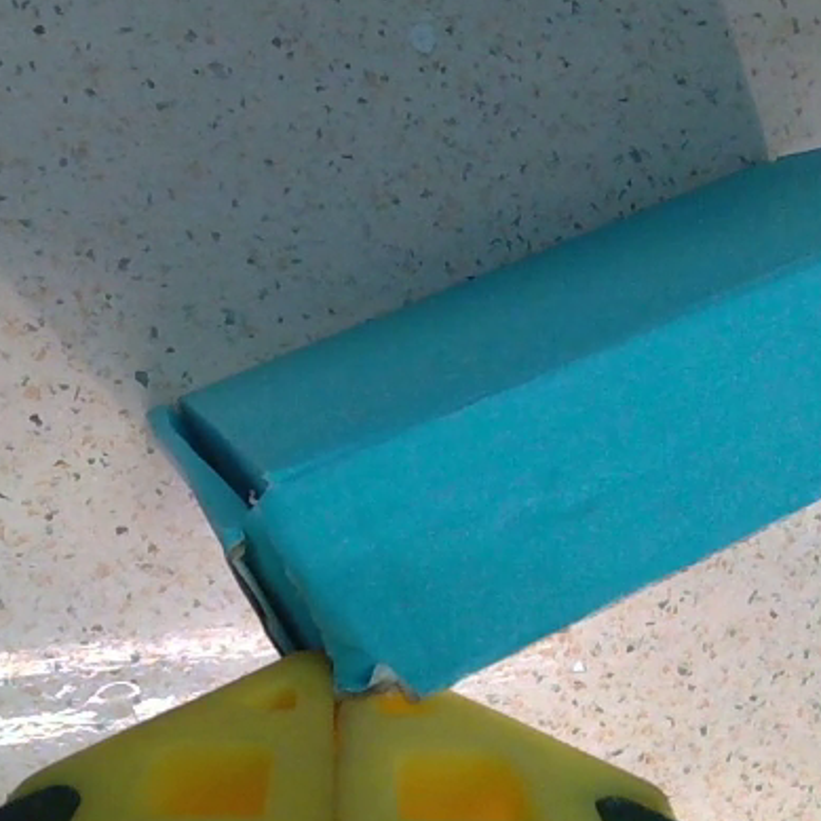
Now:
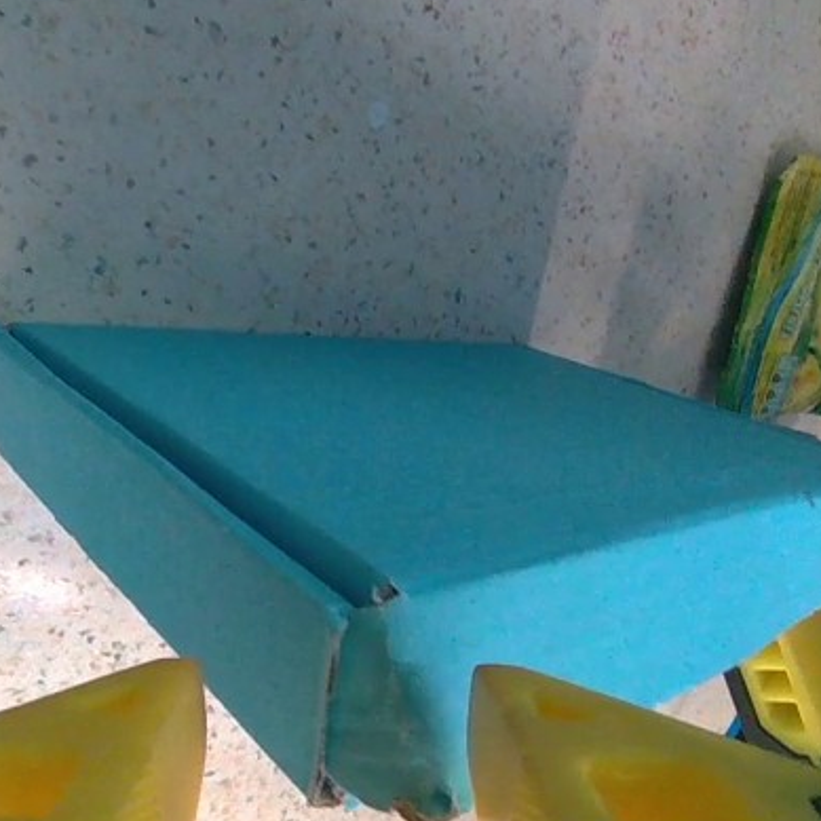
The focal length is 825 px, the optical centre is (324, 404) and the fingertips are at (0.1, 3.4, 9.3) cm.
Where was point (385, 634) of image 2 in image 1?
[266, 530]
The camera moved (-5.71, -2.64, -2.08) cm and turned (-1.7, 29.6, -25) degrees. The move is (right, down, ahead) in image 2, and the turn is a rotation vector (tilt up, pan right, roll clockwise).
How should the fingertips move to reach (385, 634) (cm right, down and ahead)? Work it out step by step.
Match in image 1: (266, 530)
Lens distortion: small
With the camera's turn undone = (266, 530) rotated by (1.7, -29.6, 25) degrees = (-266, 379)
Disparity in x = -266 - 385 = -651 px
Pixels from centre = -266 - 324 = -590 px
Depth = (focal length * move right - pixels from centre * move ahead) / disparity = (825 * (-5.71) - (-590) * (-2.08)) / (-651) = (-4710.75 - 1227.2) / (-651) = -5937.95 / (-651) = 9.1 cm
Right of the camera = (x - centre x) * depth / focal length = (385 - 324) * 9.1 / 825 = 0.7 cm
Down from the camera = (y - centre y) * depth / focal length = (634 - 404) * 9.1 / 825 = 2.5 cm
Offset = (right, down, depth) - fingertips = (0.7, 2.5, 9.1) - (0.1, 3.4, 9.3) = (0.6, -0.9, -0.2) cm
Is that point where the fingertips would close? yes
